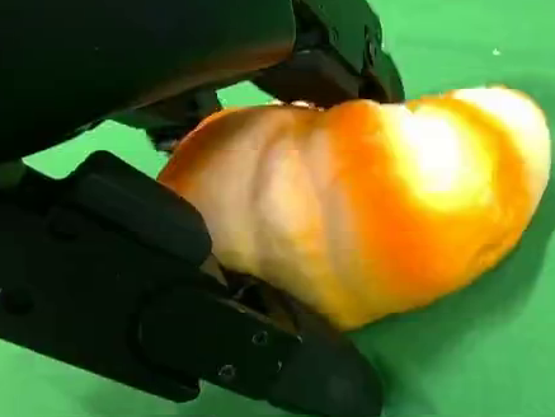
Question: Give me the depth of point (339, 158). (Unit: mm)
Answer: I'd estimate 106 millimetres.

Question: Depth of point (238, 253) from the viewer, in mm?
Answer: Looks like 112 millimetres.

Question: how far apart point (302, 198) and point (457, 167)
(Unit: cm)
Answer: 3.5 centimetres or so.

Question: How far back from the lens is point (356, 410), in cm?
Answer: About 10.7 centimetres.

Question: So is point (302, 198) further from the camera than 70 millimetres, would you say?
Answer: Yes

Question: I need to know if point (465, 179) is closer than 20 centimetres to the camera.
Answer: Yes

